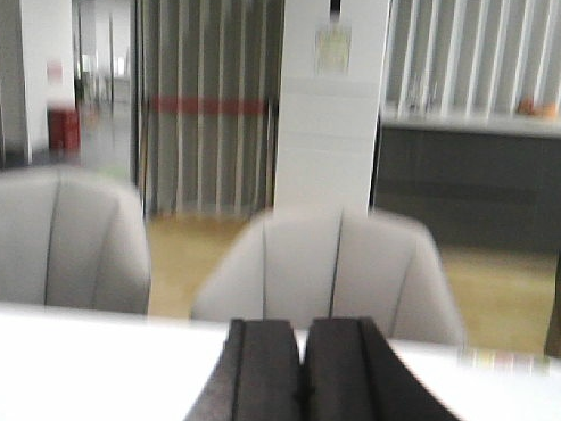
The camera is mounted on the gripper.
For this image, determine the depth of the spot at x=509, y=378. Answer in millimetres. 822 mm
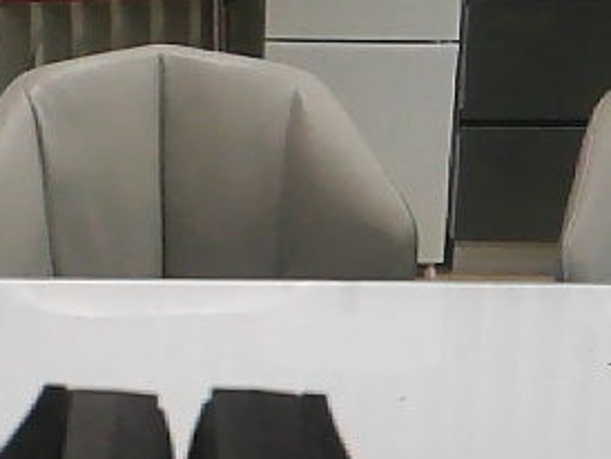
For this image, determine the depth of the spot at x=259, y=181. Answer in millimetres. 1169 mm
